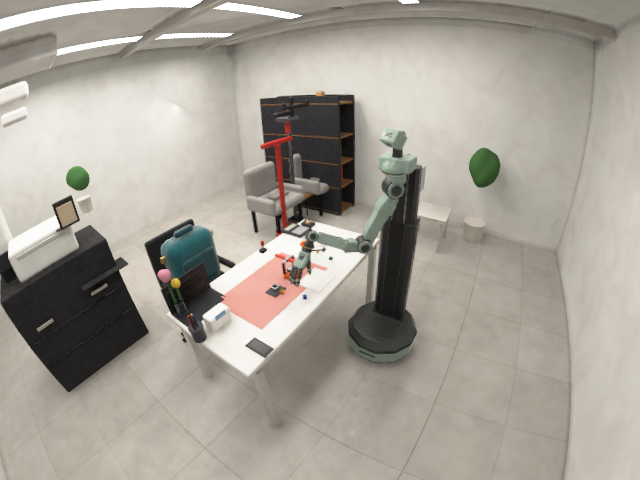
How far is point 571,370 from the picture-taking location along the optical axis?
180.7cm

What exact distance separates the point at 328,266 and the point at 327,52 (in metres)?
3.695

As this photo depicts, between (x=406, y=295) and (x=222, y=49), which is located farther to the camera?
(x=222, y=49)

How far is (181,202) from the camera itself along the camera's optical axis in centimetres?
516.6

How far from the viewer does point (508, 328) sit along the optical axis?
240.2 cm

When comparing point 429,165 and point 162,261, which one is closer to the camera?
point 162,261

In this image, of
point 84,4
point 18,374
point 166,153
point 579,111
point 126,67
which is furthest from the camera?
point 166,153

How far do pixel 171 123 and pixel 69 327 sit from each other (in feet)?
12.860

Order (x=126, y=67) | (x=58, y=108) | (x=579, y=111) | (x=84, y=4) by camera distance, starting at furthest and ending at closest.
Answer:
(x=126, y=67)
(x=58, y=108)
(x=579, y=111)
(x=84, y=4)

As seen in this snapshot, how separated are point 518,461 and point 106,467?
2926 millimetres

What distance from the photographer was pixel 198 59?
14.672 feet

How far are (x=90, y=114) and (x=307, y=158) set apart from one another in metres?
3.528

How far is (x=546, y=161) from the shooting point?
9.967 feet

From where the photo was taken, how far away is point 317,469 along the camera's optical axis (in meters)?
1.504

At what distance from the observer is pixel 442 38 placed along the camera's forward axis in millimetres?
3083

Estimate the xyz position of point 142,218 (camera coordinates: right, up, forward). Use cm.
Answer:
(-309.5, 37.5, 452.8)

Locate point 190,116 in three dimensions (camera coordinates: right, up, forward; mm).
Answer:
(-2385, 2275, 4782)

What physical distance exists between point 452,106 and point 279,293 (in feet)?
11.109

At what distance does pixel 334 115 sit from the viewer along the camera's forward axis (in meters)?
3.896

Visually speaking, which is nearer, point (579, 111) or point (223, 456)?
point (223, 456)

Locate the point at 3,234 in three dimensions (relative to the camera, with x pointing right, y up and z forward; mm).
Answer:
(-2653, 46, 1461)

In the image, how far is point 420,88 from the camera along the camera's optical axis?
3.610 metres

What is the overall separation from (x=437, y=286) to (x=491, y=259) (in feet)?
3.437
